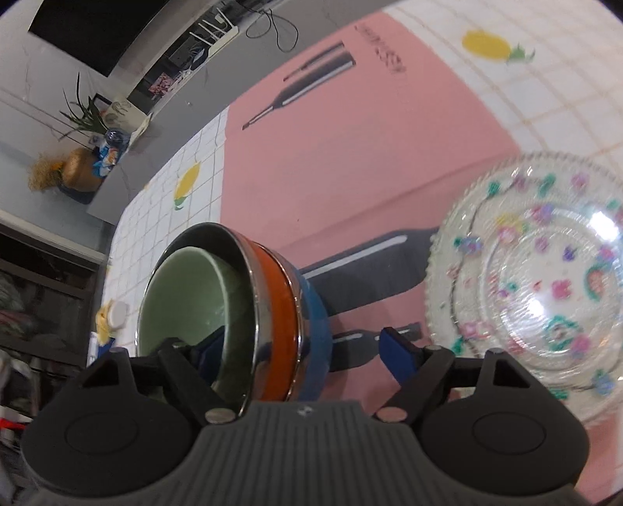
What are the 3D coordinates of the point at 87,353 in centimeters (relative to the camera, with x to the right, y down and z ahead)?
(-161.1, 66.2, 162.1)

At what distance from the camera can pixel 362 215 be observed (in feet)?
0.679

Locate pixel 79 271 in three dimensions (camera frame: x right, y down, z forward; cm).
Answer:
(-197.0, 7.0, 197.0)

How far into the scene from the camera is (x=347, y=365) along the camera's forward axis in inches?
6.99

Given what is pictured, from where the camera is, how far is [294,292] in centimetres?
12.9

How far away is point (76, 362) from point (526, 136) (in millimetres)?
2428

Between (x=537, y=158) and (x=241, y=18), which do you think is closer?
(x=537, y=158)

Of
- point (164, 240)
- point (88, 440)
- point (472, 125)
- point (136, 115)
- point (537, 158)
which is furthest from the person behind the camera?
point (136, 115)

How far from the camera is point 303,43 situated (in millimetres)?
1037

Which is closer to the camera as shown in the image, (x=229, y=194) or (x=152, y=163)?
(x=229, y=194)

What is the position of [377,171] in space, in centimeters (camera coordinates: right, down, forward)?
(5.4, -7.0, 21.1)

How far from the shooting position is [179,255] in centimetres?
14.2

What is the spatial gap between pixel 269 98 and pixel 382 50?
0.162 m

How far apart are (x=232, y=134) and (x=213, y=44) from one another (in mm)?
1218

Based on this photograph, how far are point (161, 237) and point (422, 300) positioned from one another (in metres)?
0.374

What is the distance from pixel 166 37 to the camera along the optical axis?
104.2cm

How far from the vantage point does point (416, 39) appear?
23.2 centimetres

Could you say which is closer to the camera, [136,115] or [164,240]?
[164,240]

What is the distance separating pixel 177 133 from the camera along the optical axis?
137.1 cm

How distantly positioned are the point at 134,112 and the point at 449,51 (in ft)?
5.814

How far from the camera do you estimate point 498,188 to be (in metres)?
0.135

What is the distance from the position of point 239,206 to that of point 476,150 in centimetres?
23.0

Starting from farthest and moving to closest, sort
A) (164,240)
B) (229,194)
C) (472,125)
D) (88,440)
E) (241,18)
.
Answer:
(241,18) → (164,240) → (229,194) → (472,125) → (88,440)
